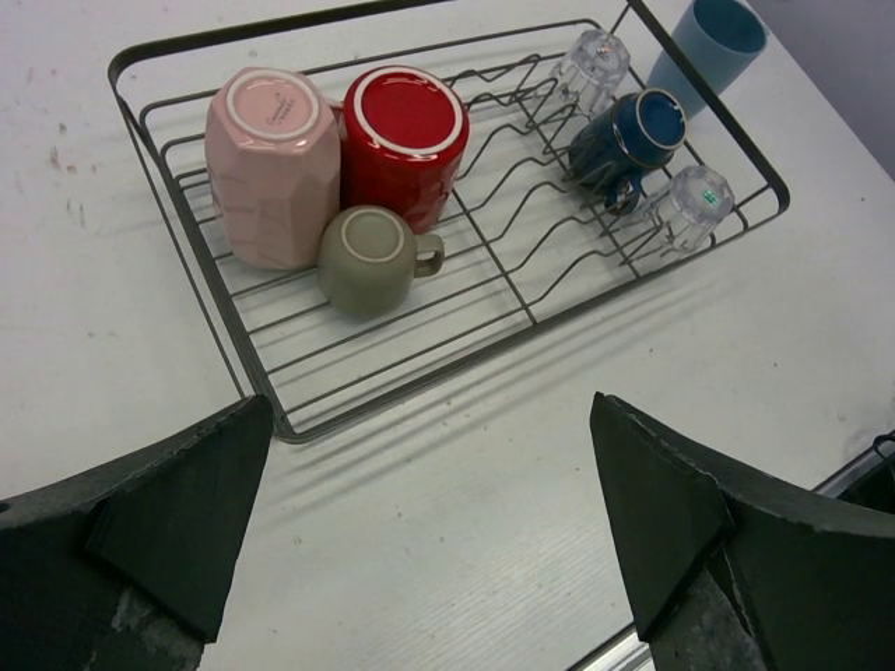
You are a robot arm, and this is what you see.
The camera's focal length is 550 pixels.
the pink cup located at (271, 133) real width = 71 millimetres
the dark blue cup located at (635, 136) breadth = 64 millimetres
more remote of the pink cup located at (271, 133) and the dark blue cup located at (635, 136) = The dark blue cup
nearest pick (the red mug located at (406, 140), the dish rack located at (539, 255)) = The red mug
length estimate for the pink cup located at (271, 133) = 126 millimetres
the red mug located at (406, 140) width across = 76 millimetres
